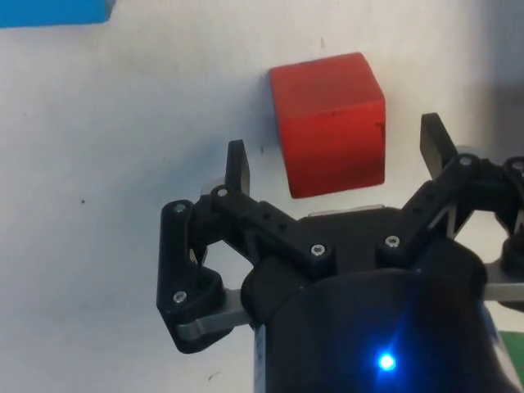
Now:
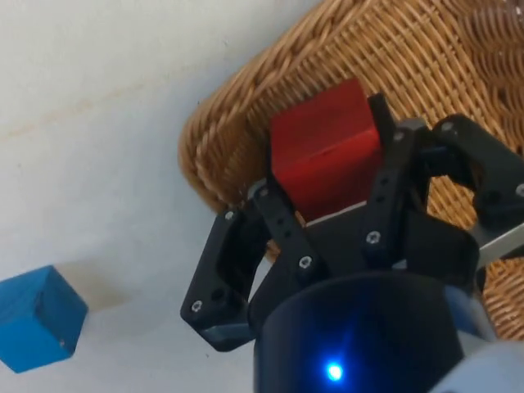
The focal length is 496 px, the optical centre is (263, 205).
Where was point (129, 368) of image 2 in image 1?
[138, 139]
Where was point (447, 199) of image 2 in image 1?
out of view
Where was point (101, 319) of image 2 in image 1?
[133, 21]
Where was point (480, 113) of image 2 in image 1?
out of view
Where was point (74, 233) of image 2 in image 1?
out of view
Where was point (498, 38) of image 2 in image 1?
out of view
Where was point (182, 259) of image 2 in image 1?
out of view
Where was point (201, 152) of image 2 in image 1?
out of view
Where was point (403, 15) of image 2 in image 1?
out of view
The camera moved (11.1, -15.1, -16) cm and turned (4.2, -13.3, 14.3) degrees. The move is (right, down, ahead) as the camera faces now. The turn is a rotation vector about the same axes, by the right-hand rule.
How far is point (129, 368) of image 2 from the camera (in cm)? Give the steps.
In image 1: (138, 139)
Lens distortion: small
Corrected for the turn = (138, 139) rotated by (-4.2, 13.3, -14.3) degrees = (248, 195)
Disparity in y = 195 − 368 = -173 px
Pixels from centre = 195 − 205 = -10 px
Depth = (focal length × move down − pixels from centre × move ahead) ÷ disparity = (496 × (-15.1) − (-10) × (-16)) ÷ (-173) = (-7489.6 − 160) ÷ (-173) = -7649.6 ÷ (-173) = 44.2 cm
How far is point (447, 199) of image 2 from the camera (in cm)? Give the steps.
In image 1: out of view, so can't triangulate
Depth ≈ 34.1 cm
